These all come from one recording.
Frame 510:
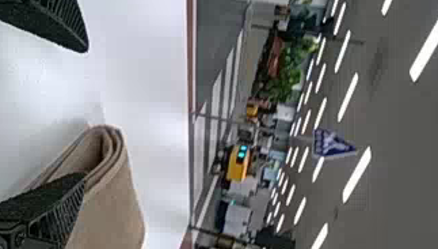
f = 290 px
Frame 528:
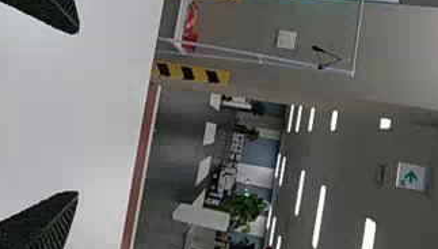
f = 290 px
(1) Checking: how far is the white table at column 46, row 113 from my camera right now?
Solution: 0.31 m
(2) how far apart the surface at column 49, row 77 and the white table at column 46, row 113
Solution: 0.04 m
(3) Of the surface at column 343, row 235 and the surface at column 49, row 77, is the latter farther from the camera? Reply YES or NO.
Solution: NO
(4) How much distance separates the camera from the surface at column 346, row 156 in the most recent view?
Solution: 5.24 m
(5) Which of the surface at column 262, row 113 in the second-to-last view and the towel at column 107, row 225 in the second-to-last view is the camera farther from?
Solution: the surface at column 262, row 113 in the second-to-last view
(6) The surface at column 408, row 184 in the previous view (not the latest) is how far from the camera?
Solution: 3.57 m
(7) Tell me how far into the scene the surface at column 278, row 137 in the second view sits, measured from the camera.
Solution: 13.94 m
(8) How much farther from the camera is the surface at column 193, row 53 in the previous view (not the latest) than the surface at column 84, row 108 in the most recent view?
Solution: 2.94 m
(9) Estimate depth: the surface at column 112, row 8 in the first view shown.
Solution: 0.29 m
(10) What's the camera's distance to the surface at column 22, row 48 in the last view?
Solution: 0.26 m
